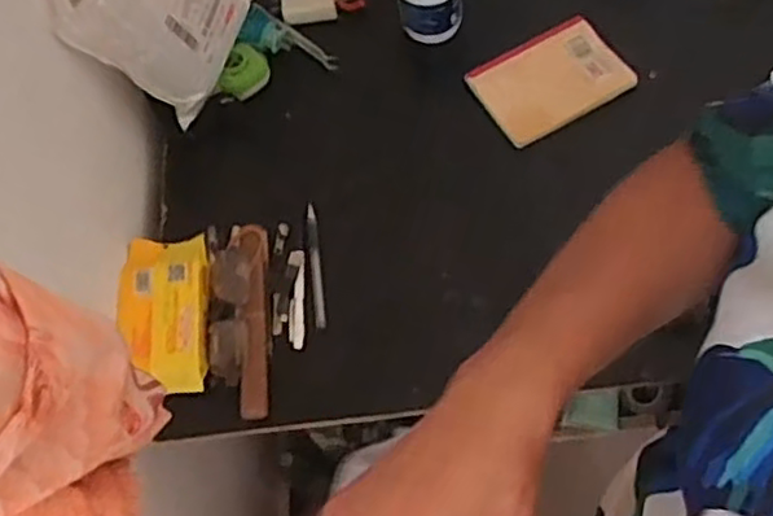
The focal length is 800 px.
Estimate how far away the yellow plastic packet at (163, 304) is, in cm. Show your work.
Opposite edges: (168, 243), (168, 394)
Real size across the view ~ 13.9 cm
Size in the image = 394 - 243 = 151 px
Depth = focal length * real size / size in the image = 800 * 13.9 / 151 = 73.6 cm
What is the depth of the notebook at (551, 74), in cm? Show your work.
Opposite edges: (489, 116), (612, 49)
Real size across the view ~ 14.7 cm
Size in the image = sqrt((612 - 489)**2 + (116 - 49)**2) = 140 px
Depth = focal length * real size / size in the image = 800 * 14.7 / 140 = 84.0 cm
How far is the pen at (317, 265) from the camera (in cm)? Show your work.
Opposite edges: (309, 202), (320, 329)
Real size across the view ~ 12.3 cm
Size in the image = sqrt((320 - 309)**2 + (329 - 202)**2) = 127 px
Depth = focal length * real size / size in the image = 800 * 12.3 / 127 = 77.5 cm
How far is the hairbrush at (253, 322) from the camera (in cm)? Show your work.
Opposite edges: (250, 224), (257, 420)
Real size across the view ~ 18.2 cm
Size in the image = sqrt((257 - 250)**2 + (420 - 224)**2) = 196 px
Depth = focal length * real size / size in the image = 800 * 18.2 / 196 = 74.3 cm
